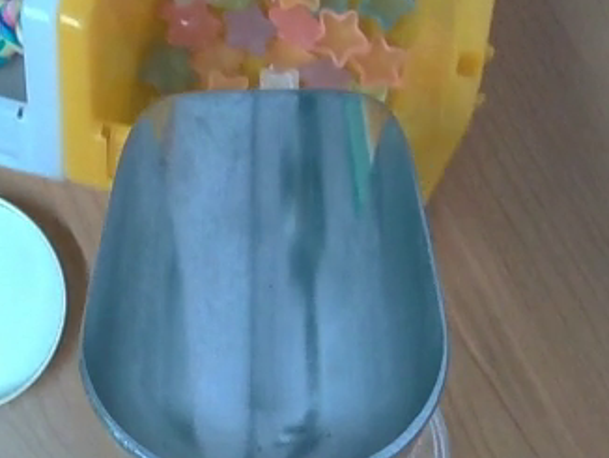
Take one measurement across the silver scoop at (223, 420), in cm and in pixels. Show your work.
Physical span ~ 4.6 cm
Edge pixels: (101, 420), (428, 420)
Span in pixels = 428 - 101 = 327 px
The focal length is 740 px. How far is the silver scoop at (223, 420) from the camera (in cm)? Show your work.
Depth = focal length * physical span / span in pixels = 740 * 4.6 / 327 = 10.4 cm
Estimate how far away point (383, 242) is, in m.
0.120
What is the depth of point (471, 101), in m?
0.210
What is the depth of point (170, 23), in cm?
27.3
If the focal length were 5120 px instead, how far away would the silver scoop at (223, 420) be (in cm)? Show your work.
Depth = focal length * physical span / span in pixels = 5120 * 4.6 / 327 = 72.0 cm
